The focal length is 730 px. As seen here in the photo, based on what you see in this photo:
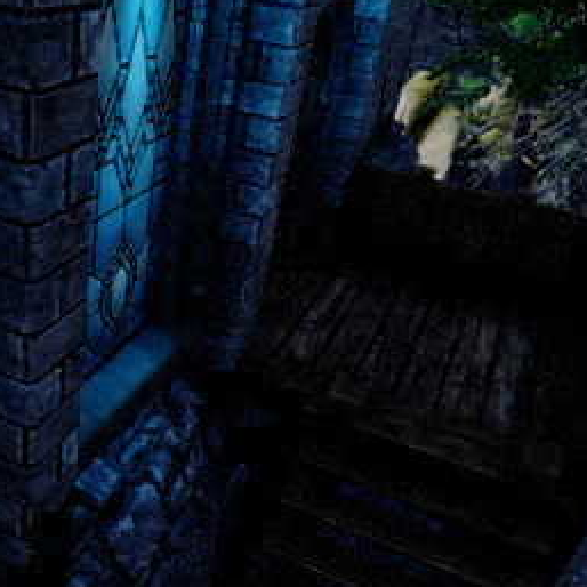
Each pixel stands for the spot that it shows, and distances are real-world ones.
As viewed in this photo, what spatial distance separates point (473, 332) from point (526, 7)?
555 centimetres

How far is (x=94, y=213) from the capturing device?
4101 millimetres

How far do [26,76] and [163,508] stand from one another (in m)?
3.57

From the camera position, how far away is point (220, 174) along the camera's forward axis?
17.9 feet

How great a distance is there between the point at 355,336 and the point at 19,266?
497 centimetres

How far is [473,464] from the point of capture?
18.9 feet

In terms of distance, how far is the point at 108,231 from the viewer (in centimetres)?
433

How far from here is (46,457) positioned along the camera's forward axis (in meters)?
3.26

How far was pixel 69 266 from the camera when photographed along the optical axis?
9.71 ft

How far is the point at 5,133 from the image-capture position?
250 cm

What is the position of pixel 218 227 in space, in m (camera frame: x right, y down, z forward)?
(-0.64, -0.50, 5.78)

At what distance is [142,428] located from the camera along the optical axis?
550cm

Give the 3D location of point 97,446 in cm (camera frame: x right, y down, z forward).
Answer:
(-129, 100, 452)

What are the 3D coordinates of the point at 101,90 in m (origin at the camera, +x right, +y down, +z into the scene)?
(-1.03, -1.06, 3.80)

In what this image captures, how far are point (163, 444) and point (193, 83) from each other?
2.66 m

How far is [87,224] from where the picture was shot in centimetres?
302
